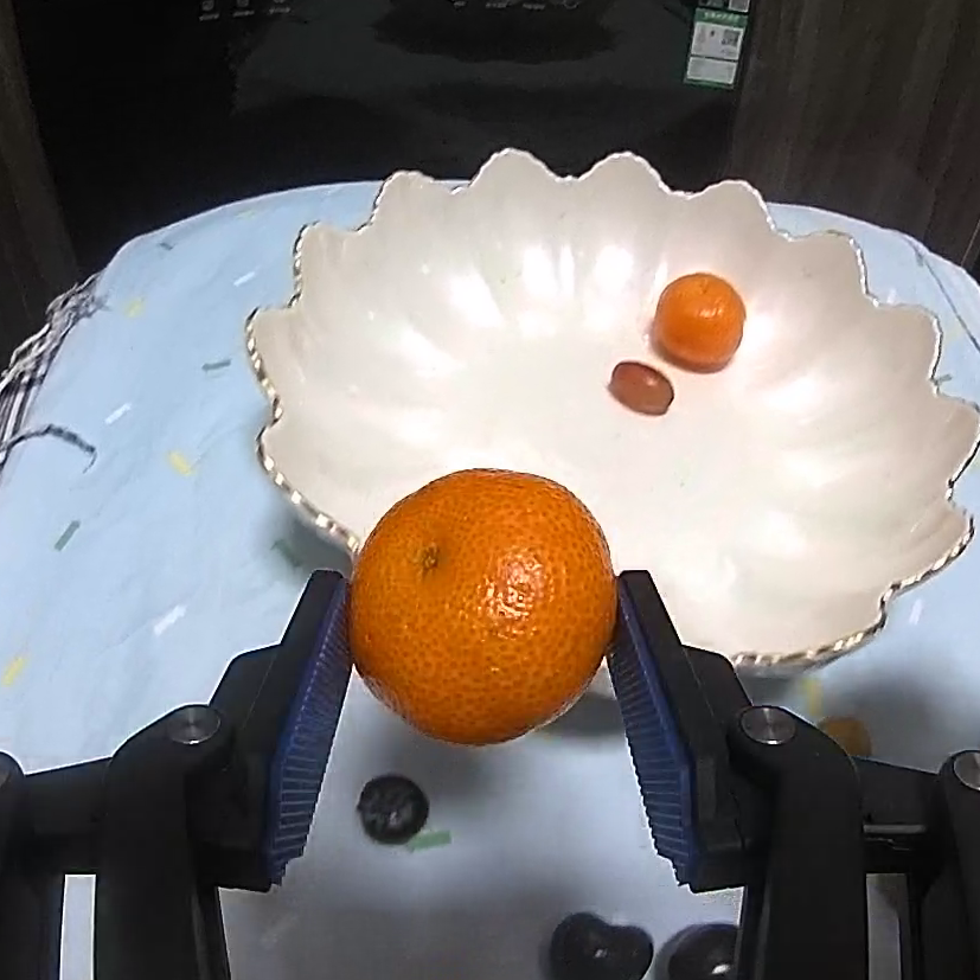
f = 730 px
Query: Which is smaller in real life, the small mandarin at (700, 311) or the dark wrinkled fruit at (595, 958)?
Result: the dark wrinkled fruit
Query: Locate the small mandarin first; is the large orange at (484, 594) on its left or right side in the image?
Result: left
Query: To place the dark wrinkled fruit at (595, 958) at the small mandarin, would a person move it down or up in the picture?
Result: up
